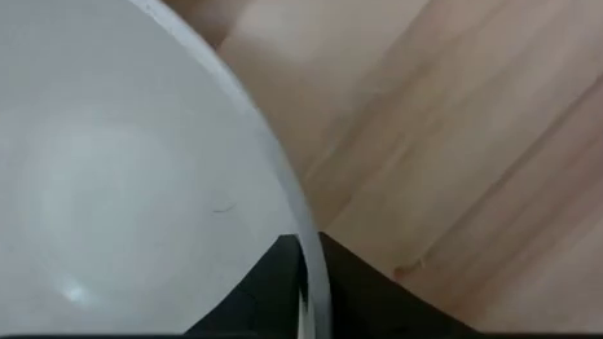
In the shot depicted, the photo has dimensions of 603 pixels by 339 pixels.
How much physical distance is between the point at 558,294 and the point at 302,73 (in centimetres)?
11.4

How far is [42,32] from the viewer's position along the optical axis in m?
0.11

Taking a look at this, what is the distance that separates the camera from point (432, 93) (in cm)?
13.7

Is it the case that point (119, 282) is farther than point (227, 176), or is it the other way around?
point (119, 282)

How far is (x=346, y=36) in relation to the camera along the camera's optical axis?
134 millimetres

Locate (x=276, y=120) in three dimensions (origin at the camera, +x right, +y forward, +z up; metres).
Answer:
(-0.009, 0.141, 0.016)

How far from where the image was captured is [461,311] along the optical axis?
15.2 cm

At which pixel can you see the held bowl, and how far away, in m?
(193, 155), 0.127 m

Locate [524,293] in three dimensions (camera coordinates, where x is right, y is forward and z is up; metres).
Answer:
(0.076, 0.149, -0.042)

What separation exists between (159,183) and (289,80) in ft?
0.18

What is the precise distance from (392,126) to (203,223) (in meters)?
0.07

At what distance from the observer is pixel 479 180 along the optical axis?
0.14 metres

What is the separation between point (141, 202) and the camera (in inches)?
5.43

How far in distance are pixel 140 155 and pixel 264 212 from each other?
0.159ft

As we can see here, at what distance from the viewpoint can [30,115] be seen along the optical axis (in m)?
0.13

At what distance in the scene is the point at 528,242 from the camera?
0.14 metres
